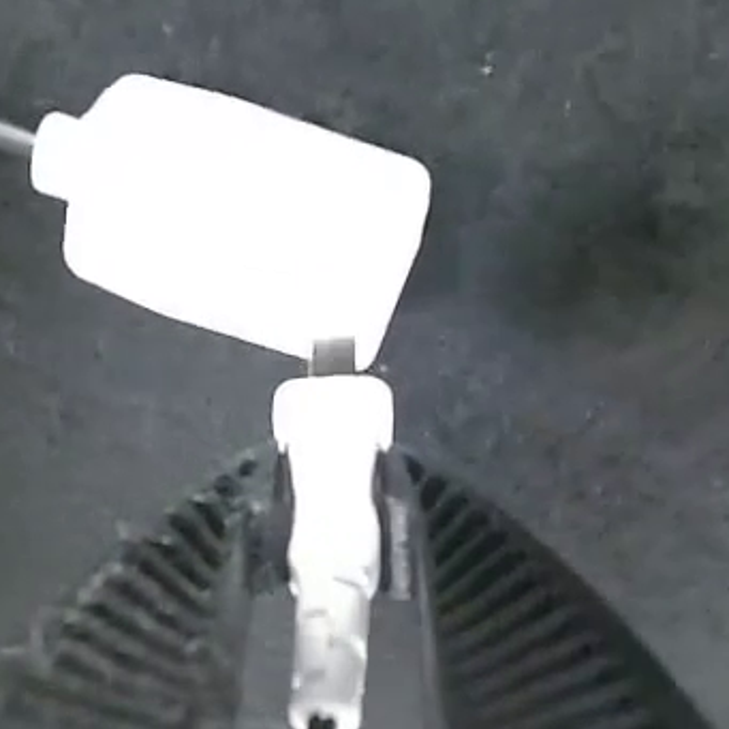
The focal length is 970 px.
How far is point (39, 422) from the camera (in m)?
0.185
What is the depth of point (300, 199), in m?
0.137
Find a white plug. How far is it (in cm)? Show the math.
Pixel: (261, 227)
Opposite edges: (35, 152), (408, 276)
Apparent span = sqrt((408 - 35)^2 + (276 - 152)^2) = 393 px
Physical span ≈ 5.8 cm
Depth = focal length * physical span / apparent span = 970 * 5.8 / 393 = 14.3 cm
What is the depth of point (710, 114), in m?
0.139
